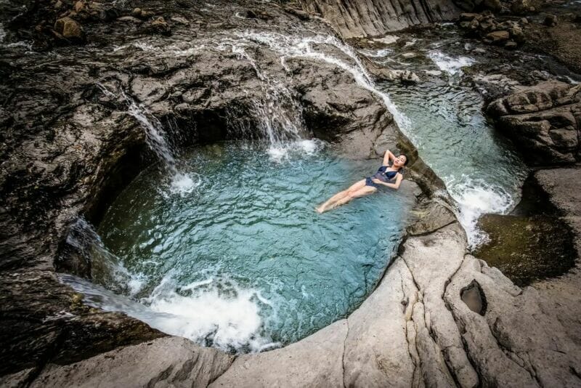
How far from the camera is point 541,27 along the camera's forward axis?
1597 cm

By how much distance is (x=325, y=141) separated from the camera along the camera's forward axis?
29.1 ft

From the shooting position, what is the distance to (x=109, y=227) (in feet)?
20.6

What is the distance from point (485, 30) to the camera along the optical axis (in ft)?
50.5

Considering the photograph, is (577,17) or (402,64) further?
(577,17)

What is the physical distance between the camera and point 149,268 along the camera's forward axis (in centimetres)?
568

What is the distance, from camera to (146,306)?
4996mm

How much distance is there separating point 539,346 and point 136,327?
18.7 ft

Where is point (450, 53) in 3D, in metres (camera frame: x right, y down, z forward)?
(8.13, -7.13, 14.38)

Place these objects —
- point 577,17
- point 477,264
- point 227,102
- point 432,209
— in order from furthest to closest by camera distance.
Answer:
point 577,17
point 227,102
point 432,209
point 477,264

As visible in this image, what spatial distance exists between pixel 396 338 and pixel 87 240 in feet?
19.3

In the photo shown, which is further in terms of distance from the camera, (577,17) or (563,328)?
(577,17)

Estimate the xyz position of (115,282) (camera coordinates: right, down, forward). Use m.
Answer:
(-3.29, 1.66, 5.34)

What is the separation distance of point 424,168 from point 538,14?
18.5 meters

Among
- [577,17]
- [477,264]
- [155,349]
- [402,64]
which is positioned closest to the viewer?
[155,349]

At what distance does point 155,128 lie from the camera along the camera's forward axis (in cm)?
750

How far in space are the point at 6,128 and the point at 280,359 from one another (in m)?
6.90

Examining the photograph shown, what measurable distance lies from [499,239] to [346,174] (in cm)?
379

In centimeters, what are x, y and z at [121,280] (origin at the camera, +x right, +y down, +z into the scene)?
(-322, 164, 541)

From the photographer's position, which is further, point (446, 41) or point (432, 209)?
point (446, 41)

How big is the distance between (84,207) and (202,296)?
2.98 meters

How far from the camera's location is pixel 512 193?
780 centimetres

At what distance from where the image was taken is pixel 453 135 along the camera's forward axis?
962 cm
